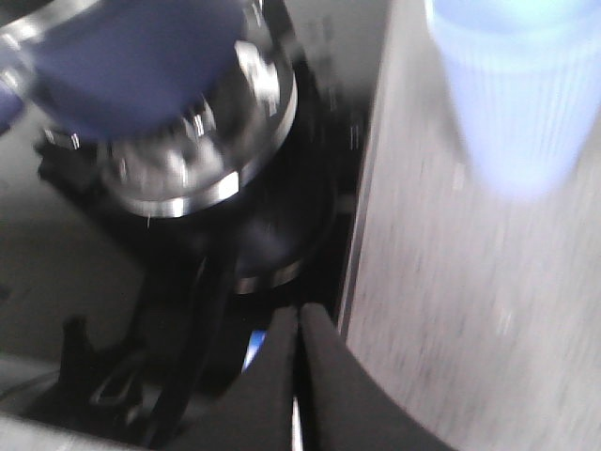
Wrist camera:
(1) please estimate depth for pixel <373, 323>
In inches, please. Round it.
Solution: ~10 inches
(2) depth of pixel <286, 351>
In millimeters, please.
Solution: ~87 millimeters
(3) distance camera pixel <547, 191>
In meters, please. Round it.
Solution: ~0.26 meters
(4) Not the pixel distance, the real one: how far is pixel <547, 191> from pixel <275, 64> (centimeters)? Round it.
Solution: ~22 centimeters
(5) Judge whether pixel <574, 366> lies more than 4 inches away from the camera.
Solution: yes
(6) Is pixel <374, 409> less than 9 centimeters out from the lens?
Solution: yes
